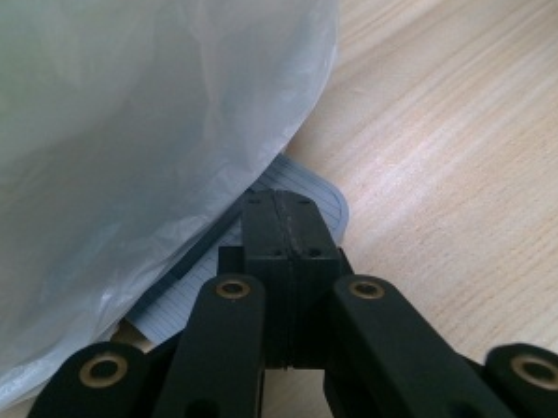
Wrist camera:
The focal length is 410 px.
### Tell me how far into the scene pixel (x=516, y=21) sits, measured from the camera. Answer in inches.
Somewhere near 7.0 inches.

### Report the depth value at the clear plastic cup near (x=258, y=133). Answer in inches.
I don't see any clear plastic cup in this image.

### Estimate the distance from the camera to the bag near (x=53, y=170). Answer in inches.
2.3 inches from the camera.

